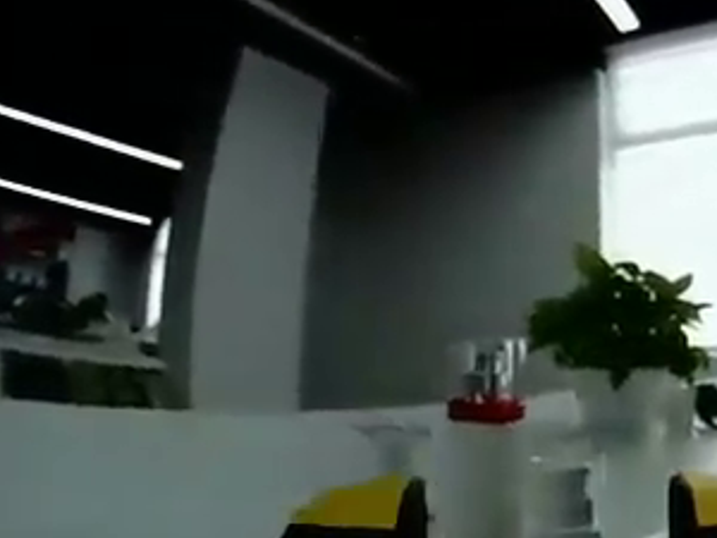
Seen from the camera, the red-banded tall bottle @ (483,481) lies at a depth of 0.26 m.
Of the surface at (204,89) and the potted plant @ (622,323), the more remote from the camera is the surface at (204,89).
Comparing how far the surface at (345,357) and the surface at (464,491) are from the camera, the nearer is the surface at (464,491).
